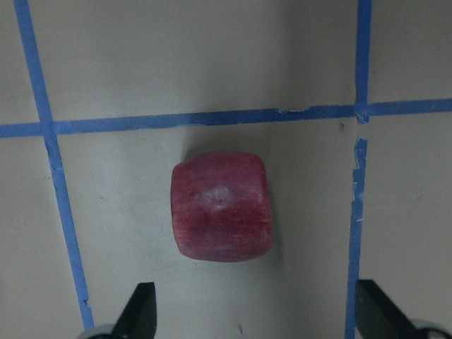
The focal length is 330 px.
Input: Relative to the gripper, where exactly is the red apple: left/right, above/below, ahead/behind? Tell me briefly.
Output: You'd move 0.017 m to the left, 0.036 m up and 0.042 m forward.
